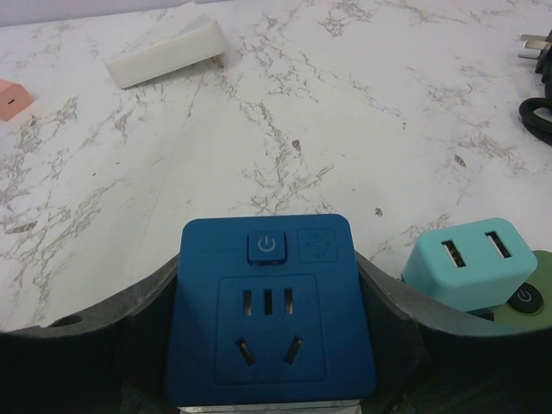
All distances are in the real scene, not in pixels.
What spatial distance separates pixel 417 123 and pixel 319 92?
0.324ft

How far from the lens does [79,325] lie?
69 mm

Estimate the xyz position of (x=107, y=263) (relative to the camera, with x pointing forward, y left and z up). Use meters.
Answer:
(0.244, 0.121, -0.040)

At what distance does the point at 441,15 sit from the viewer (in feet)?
1.28

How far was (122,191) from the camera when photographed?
286mm

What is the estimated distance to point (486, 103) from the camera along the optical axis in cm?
29.0

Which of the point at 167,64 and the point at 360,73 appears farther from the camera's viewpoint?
the point at 167,64

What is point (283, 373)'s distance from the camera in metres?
0.09

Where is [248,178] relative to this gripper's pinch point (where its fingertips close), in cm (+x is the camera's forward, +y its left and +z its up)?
(12.6, 1.9, 4.4)

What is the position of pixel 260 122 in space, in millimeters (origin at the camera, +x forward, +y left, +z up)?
(316, 13, 80)

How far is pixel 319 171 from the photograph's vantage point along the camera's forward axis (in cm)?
26.9

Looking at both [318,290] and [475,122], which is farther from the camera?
[475,122]

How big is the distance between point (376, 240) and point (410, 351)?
0.522ft

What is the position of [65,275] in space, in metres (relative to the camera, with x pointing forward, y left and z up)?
(0.242, 0.152, -0.049)

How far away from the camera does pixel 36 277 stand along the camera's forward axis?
0.803ft

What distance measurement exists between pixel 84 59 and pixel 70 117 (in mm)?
131

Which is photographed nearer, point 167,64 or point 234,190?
point 234,190

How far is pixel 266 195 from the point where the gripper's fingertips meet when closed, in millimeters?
117

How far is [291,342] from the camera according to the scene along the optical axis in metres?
0.10

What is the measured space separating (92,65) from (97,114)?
11.8cm

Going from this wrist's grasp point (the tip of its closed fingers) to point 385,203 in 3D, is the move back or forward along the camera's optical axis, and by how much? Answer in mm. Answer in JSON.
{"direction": "forward", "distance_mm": 93}

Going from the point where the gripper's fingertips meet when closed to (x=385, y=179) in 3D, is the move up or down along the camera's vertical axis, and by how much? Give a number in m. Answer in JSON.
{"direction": "up", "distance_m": 0.042}

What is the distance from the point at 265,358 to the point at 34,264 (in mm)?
238

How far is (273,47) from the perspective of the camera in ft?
1.30

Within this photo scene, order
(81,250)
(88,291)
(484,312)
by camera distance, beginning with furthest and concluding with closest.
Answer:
(81,250)
(88,291)
(484,312)

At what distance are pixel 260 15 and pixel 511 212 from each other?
1.291 ft

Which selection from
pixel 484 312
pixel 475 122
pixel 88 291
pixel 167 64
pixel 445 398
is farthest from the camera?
pixel 167 64
